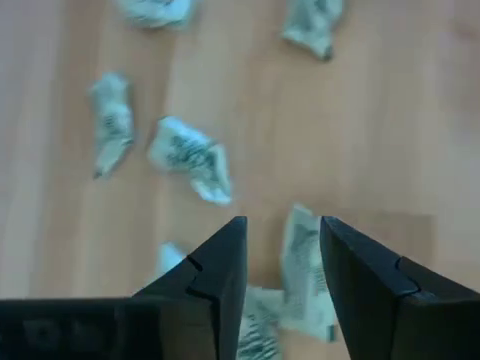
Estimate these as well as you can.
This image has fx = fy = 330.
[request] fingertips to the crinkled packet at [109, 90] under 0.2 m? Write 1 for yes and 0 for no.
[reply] 1
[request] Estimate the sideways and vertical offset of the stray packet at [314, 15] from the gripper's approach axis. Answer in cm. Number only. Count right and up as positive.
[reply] (1.5, 7.4)
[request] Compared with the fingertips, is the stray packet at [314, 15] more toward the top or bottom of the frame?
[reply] top
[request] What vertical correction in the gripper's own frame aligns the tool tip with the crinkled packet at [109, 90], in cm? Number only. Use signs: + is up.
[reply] 4.0
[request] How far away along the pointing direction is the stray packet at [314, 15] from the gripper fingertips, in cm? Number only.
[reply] 7.3
